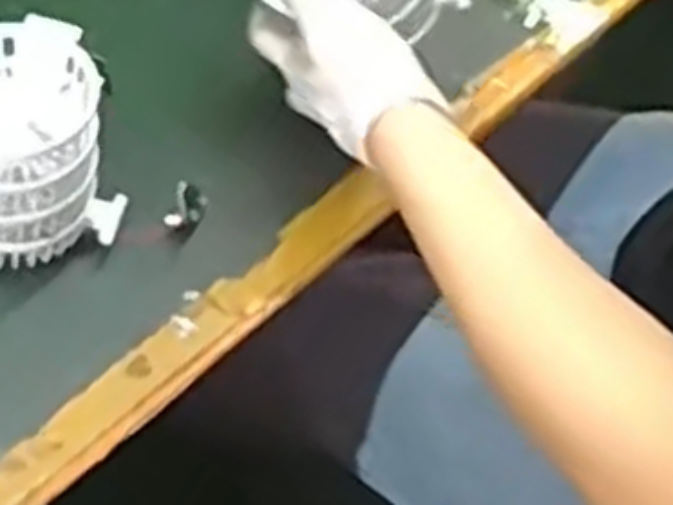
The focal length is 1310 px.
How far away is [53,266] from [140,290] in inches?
1.92

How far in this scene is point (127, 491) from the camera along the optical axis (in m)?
1.245

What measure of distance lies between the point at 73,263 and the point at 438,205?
0.663 ft

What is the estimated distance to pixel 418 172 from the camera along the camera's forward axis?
2.125ft

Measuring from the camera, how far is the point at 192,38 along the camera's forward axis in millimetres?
780

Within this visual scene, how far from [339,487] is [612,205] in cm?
45.3

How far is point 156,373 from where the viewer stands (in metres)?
0.683

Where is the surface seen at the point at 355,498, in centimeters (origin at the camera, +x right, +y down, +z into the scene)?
(1.7, 23.5, 126.8)

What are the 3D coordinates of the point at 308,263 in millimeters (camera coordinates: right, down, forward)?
(-16, 6, 736)

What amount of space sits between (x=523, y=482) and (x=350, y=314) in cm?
38.5

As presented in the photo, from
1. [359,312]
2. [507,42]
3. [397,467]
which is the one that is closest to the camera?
[507,42]

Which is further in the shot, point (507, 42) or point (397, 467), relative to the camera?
point (397, 467)

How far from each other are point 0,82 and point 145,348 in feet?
0.522

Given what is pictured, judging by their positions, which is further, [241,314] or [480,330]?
[241,314]

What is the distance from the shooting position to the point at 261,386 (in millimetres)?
1252

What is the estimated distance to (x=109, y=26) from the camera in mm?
777

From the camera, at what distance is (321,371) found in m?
1.250

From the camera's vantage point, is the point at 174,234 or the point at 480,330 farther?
the point at 174,234

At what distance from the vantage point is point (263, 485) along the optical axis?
4.139 ft

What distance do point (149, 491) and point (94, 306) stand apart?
590 millimetres

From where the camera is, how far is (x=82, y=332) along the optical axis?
69.4cm

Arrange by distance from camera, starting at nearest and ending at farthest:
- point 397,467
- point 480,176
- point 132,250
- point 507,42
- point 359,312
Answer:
point 480,176
point 132,250
point 507,42
point 397,467
point 359,312

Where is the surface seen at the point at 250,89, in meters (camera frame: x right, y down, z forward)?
(-0.051, -0.096, 0.767)
